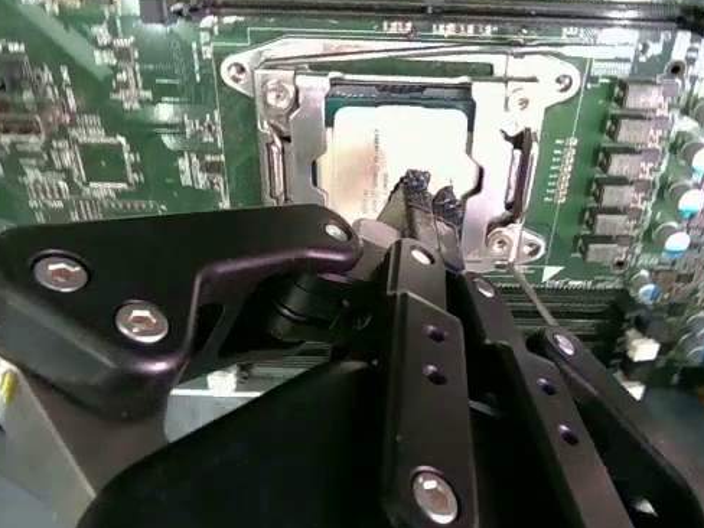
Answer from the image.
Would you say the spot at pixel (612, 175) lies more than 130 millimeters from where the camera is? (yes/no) Yes
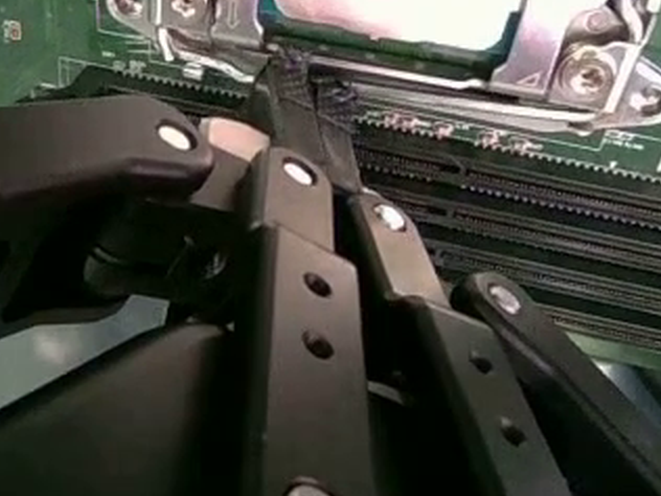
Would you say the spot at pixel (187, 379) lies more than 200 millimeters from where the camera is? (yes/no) No
